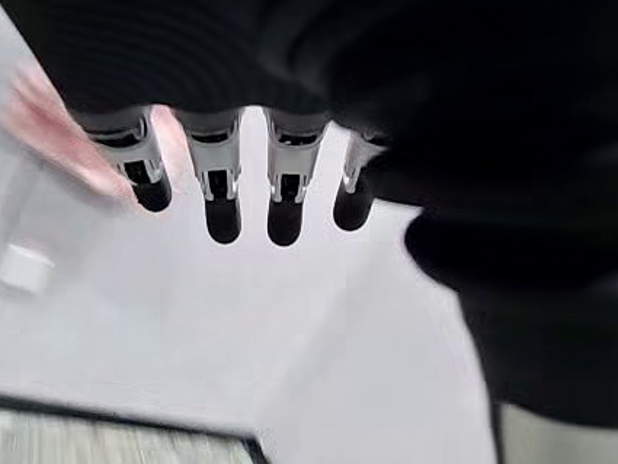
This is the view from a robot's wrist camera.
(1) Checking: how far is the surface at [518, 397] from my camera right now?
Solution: Approx. 9.9 centimetres.
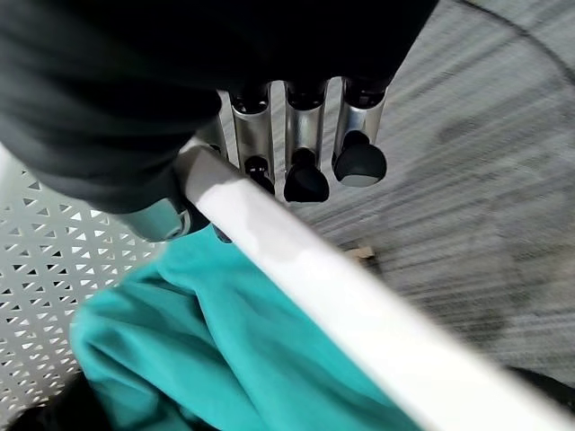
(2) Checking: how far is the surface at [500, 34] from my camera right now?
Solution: Approx. 52.2 centimetres.
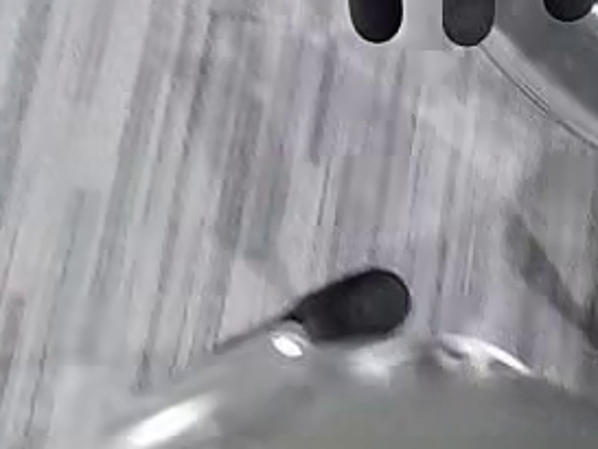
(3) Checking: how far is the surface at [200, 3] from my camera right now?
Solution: Approx. 64.0 centimetres.
